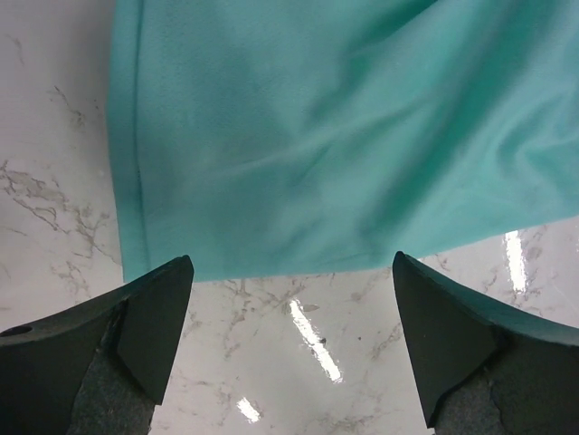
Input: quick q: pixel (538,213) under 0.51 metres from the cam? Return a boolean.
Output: True
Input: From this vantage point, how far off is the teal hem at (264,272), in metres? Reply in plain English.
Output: Measured from the camera, the teal hem at (264,272) is 0.213 metres away.
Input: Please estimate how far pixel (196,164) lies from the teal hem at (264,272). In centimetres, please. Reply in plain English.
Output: Pixel (196,164) and the teal hem at (264,272) are 7.6 centimetres apart.
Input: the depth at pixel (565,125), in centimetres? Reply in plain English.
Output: In this image, the depth of pixel (565,125) is roughly 20.9 centimetres.
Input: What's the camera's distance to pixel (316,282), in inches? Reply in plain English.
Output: Relative to the camera, pixel (316,282) sits at a depth of 8.8 inches.
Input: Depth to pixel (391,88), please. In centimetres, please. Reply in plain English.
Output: Pixel (391,88) has a depth from the camera of 17.8 centimetres.
